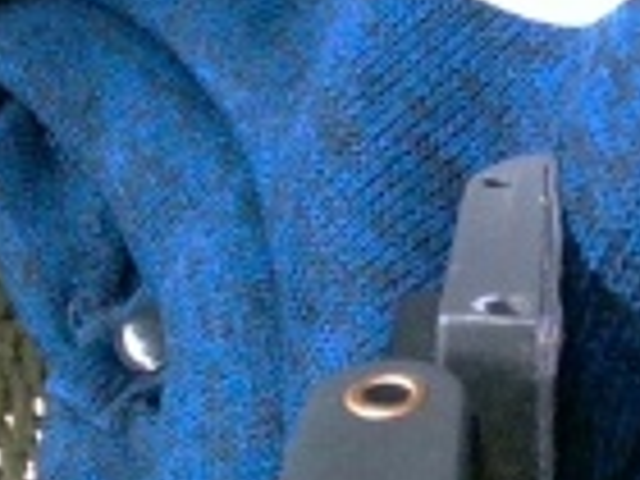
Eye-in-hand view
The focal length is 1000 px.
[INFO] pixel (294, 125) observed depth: 154mm
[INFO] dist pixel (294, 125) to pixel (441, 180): 36mm
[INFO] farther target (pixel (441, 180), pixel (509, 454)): pixel (441, 180)
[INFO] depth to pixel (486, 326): 74mm
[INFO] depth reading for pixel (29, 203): 200mm
